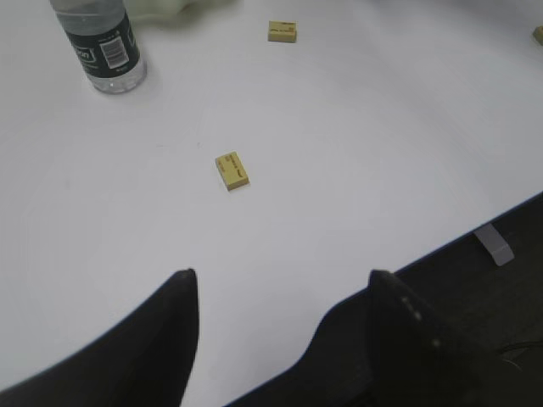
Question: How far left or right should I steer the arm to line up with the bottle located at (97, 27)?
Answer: 15.8 cm left

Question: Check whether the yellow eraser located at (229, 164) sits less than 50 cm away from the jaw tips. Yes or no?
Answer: yes

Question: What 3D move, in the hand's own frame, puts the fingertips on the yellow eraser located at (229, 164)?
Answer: 4.3 cm left / 4.5 cm down / 26.6 cm forward

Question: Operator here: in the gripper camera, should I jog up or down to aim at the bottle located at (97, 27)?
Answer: up

